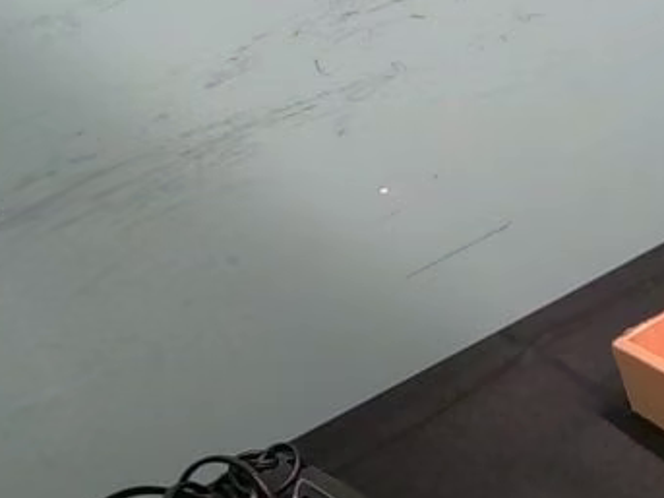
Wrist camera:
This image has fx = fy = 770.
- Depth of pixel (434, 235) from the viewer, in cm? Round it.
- 75 centimeters
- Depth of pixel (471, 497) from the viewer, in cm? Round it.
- 35 centimeters
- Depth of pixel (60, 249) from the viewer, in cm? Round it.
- 67 centimeters
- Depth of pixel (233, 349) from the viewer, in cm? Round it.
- 73 centimeters
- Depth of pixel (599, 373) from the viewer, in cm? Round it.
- 40 centimeters
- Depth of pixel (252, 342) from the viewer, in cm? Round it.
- 73 centimeters
